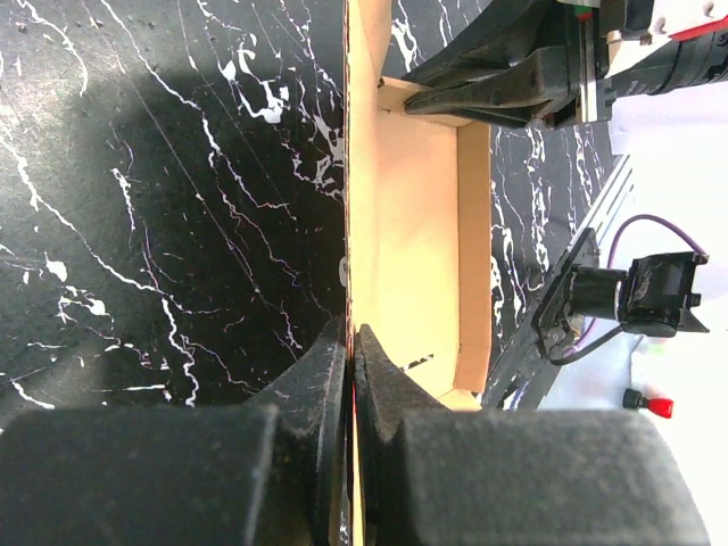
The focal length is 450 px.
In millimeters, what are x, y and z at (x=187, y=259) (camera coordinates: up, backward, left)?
(8, -218, 83)

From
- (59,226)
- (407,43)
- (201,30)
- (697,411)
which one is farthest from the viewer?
(697,411)

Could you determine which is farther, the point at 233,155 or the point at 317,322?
the point at 317,322

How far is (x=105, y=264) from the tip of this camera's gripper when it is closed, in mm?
118

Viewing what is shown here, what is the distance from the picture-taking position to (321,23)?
0.264 m

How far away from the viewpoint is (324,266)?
28.1cm

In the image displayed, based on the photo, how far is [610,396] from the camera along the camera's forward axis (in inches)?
30.16

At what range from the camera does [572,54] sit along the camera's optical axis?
188 millimetres

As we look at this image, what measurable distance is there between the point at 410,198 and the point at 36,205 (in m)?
0.226

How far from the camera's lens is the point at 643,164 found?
0.705 metres

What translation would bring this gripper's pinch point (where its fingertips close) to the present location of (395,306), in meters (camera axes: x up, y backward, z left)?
(-0.003, -0.175, -0.030)

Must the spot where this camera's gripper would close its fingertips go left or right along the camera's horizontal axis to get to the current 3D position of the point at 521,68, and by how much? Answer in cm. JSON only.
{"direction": "right", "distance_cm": 8.0}

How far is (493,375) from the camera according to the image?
45.9 centimetres

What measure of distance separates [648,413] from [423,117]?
0.800 m

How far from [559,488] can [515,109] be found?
0.885ft

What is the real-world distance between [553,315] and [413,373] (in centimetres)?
27.1

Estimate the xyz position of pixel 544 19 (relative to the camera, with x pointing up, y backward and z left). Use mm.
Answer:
(123, -211, -90)

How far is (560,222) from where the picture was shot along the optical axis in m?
0.543

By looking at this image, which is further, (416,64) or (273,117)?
(416,64)

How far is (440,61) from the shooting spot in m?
0.258

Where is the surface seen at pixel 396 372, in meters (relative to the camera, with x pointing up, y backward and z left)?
(-0.021, -0.098, -0.009)

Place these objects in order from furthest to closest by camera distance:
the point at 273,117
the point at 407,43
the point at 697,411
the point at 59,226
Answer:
the point at 697,411
the point at 407,43
the point at 273,117
the point at 59,226

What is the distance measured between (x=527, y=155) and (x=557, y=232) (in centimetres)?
12.4

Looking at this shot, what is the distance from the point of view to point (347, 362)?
11.9 centimetres

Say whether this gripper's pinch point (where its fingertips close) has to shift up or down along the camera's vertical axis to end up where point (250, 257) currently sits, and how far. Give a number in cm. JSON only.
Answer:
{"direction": "up", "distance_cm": 2.9}

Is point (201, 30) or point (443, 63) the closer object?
point (201, 30)

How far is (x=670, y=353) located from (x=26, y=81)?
0.980 m
